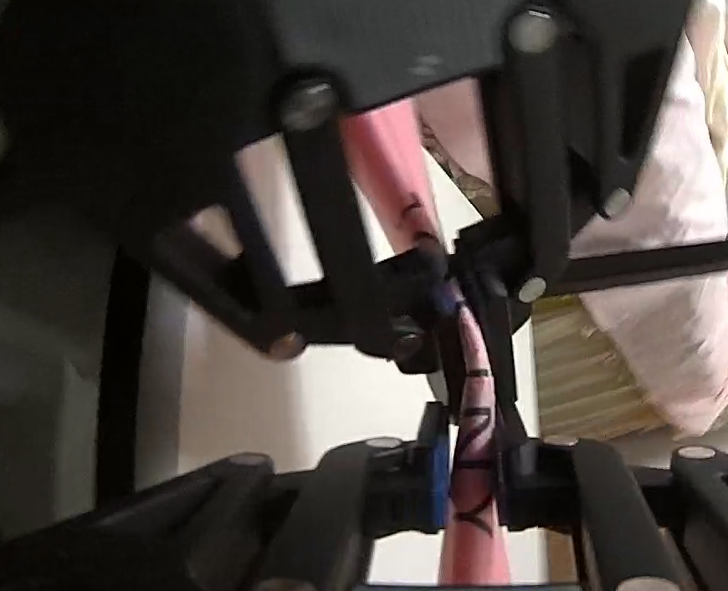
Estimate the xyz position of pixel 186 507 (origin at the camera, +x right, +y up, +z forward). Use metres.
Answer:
(-0.027, -0.030, 0.084)

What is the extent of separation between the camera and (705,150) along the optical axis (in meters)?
0.521

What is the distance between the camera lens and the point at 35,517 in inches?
5.34

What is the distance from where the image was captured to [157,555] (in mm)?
64

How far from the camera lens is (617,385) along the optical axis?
875mm

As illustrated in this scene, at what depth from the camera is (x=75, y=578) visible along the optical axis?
5.8 centimetres

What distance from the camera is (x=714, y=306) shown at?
0.696 m

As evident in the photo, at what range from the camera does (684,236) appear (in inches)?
21.03

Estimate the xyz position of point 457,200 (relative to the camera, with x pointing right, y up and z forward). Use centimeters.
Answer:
(6.5, 6.7, 43.0)

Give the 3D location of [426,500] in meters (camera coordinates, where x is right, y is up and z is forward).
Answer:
(0.009, -0.033, 0.097)

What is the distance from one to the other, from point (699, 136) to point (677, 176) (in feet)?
0.161

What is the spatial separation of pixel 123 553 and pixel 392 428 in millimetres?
241

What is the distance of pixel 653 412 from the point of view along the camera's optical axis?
40.05 inches

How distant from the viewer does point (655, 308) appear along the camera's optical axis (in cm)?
63.1

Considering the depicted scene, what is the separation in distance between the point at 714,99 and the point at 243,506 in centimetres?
74.5
